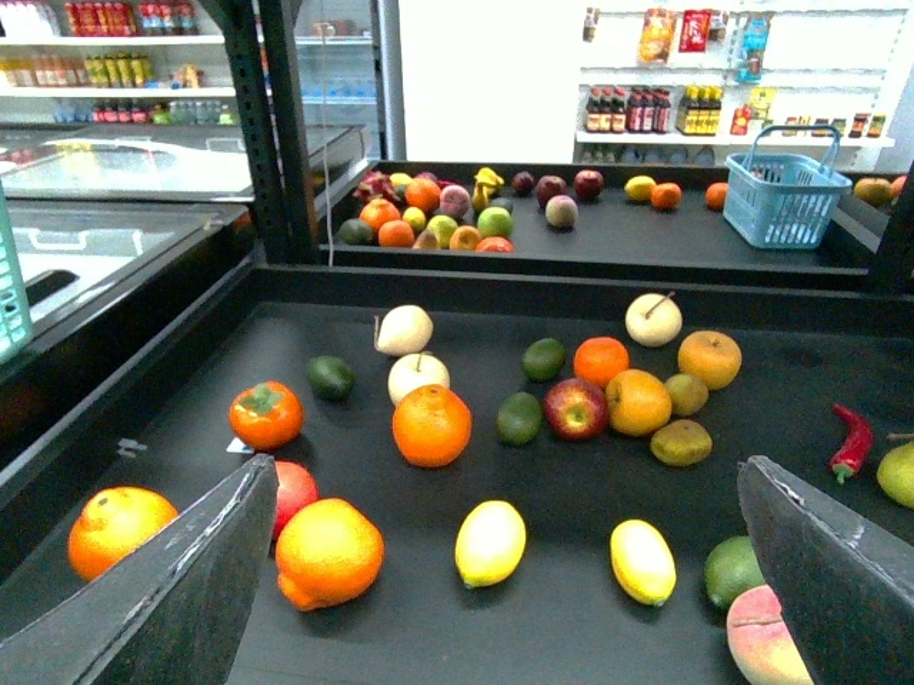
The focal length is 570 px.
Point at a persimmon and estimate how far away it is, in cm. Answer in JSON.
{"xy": [266, 414], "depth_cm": 71.0}
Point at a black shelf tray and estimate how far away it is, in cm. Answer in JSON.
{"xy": [571, 628], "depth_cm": 52.6}
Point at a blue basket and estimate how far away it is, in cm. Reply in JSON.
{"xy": [786, 193], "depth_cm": 146.0}
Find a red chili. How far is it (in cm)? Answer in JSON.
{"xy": [851, 440], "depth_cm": 75.6}
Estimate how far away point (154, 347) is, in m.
0.82
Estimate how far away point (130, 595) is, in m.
0.07
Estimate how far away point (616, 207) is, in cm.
182.9
